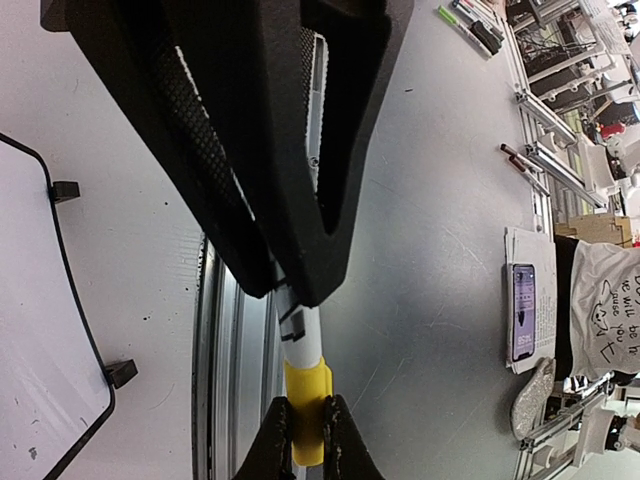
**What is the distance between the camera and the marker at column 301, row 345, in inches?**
Roughly 3.2 in.

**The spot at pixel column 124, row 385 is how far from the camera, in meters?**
Depth: 0.241 m.

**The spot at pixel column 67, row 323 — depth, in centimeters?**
Approximately 19.5 cm.

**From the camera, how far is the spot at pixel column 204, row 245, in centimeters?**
Roughly 28.9 cm.

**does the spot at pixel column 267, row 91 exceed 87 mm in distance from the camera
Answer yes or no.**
no

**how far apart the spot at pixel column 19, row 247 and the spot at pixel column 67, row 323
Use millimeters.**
Straight line: 65 mm.

